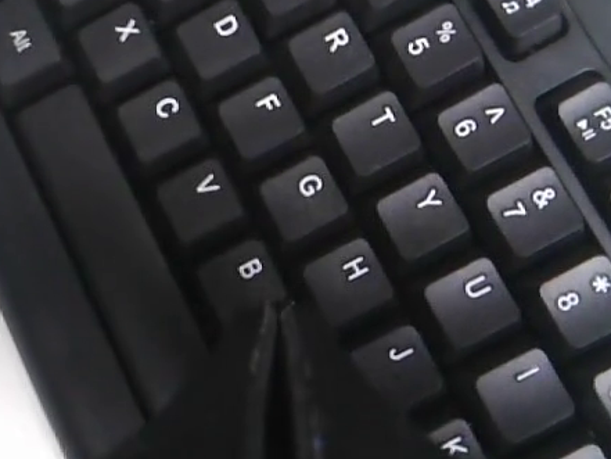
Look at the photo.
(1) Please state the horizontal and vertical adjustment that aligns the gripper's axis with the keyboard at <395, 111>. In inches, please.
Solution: right by 1.0 in and up by 1.6 in
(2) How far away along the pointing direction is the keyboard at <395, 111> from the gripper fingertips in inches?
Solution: 1.4 in
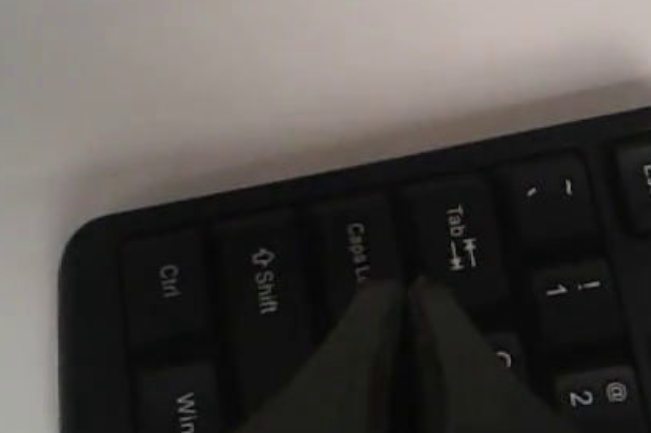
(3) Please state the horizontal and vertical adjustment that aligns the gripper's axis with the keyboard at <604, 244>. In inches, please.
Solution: right by 1.5 in and up by 0.3 in
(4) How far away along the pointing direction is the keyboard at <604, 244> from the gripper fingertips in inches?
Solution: 1.2 in
